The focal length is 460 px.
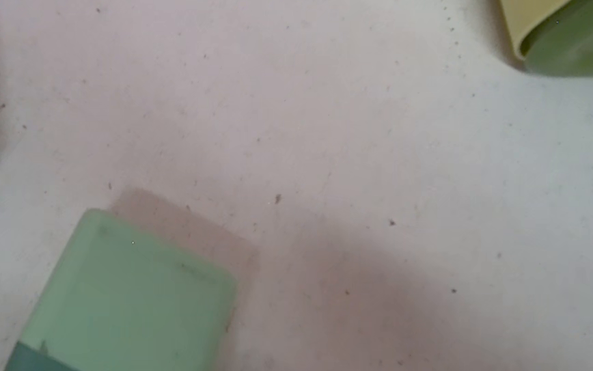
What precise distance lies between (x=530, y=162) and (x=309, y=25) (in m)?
0.084

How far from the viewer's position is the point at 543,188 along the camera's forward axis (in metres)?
0.174

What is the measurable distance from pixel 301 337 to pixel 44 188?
8.0 cm

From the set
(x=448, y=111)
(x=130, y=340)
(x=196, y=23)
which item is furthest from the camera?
(x=448, y=111)

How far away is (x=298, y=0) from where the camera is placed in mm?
161

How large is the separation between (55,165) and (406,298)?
10.6cm

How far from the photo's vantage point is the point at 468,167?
166mm

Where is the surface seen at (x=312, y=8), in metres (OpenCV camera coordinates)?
(0.004, -0.055, 0.162)

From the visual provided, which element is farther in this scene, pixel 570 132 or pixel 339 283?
pixel 570 132

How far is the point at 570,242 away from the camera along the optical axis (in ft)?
0.562

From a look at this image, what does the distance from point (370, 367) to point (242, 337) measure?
0.121 feet

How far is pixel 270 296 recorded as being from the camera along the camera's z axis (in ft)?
0.424

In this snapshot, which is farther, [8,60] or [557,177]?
[557,177]

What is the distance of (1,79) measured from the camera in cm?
11.6

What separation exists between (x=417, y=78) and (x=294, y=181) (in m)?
0.057

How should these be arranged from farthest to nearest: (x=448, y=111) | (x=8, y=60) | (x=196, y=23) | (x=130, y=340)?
1. (x=448, y=111)
2. (x=196, y=23)
3. (x=8, y=60)
4. (x=130, y=340)

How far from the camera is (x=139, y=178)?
12.4 cm

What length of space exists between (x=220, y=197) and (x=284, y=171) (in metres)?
0.021

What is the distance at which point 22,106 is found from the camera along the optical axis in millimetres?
116

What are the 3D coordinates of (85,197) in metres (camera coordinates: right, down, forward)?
(-0.058, 0.003, 0.116)

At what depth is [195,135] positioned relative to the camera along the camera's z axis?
133 millimetres

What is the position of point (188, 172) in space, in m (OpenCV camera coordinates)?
(-0.032, -0.004, 0.130)
